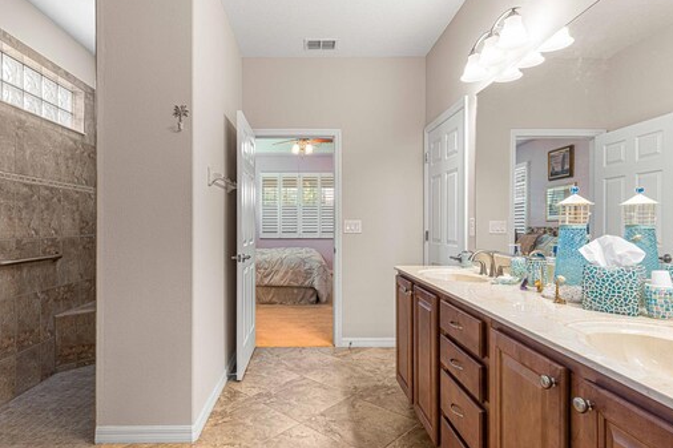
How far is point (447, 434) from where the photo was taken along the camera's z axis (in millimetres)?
1707

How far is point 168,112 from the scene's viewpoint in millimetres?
1973

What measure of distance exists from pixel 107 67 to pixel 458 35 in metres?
2.43

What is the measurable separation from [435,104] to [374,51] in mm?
754

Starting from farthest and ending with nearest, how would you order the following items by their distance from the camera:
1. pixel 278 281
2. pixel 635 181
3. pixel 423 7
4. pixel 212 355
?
pixel 278 281 → pixel 423 7 → pixel 212 355 → pixel 635 181

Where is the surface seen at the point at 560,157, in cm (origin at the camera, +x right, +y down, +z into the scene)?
(99, -30, 177)

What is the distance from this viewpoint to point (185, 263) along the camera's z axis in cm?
199

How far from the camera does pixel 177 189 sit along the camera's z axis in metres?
1.98

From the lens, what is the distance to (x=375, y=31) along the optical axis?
10.3 ft

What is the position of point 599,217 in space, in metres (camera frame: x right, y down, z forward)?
(1.03, -0.03, 1.58)

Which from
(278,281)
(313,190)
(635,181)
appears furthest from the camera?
(313,190)

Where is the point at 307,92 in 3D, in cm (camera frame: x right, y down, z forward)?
(-28, -125, 356)

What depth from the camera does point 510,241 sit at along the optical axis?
7.43 ft

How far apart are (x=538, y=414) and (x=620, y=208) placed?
2.87 feet

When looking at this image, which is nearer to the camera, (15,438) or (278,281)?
(15,438)

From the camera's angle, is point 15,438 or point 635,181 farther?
point 15,438

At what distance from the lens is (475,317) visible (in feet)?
4.75

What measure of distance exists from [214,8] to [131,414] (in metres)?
2.55

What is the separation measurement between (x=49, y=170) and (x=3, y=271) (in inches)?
32.0

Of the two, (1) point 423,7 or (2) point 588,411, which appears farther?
(1) point 423,7

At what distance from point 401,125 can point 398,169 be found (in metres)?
0.42

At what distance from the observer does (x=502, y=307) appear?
1.37 m

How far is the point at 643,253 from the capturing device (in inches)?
51.7
